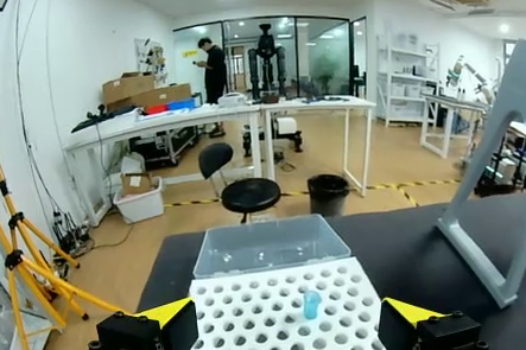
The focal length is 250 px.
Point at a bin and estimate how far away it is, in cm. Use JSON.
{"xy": [328, 204], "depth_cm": 152.3}
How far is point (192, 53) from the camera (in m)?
4.486
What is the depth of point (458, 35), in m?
3.339
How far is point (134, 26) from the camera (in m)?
2.502
